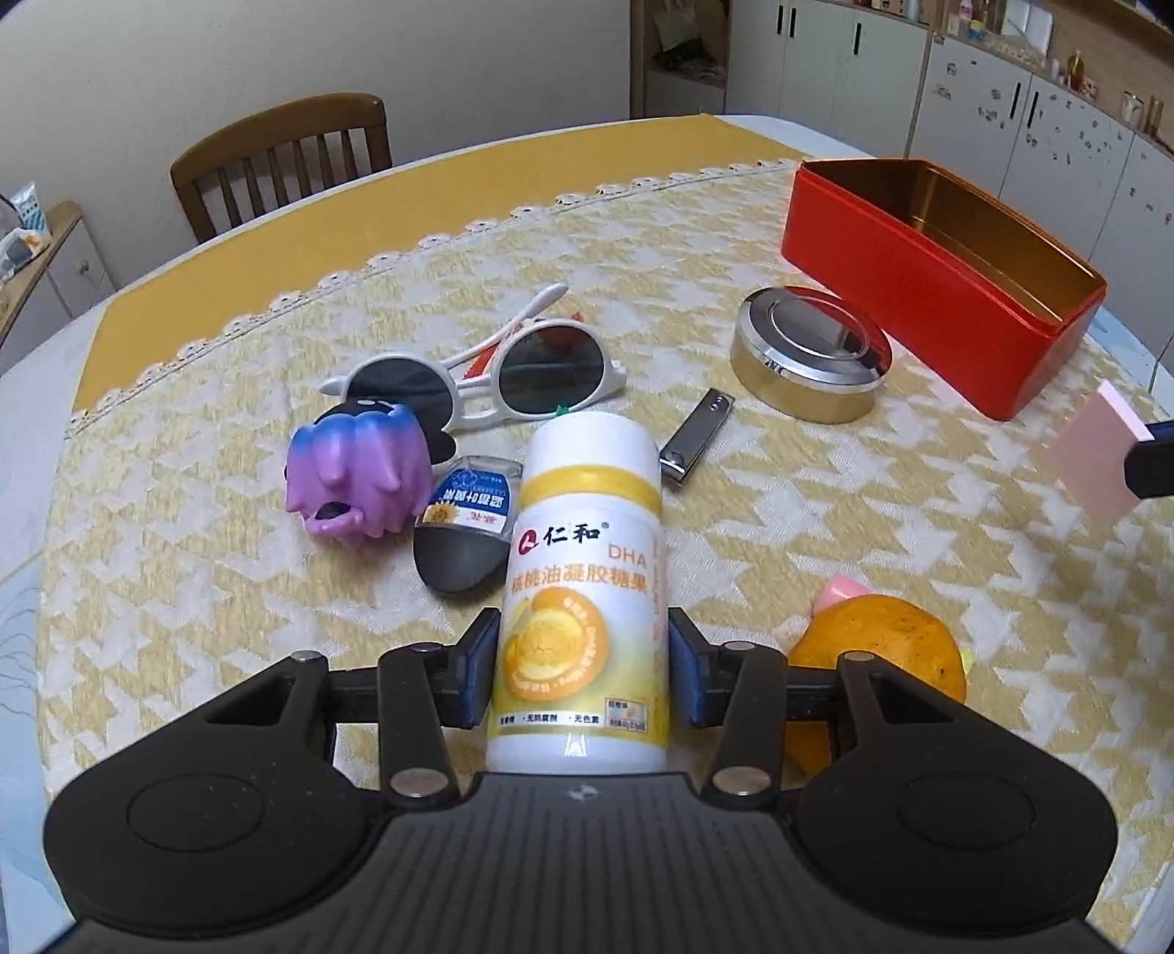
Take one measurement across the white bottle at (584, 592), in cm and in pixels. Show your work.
Actual span ~ 4.2 cm
Edges: (504, 592), (668, 592)
Span in pixels = 668 - 504 = 164 px
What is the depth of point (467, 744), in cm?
14.6
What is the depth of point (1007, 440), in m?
0.217
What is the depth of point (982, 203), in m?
0.298
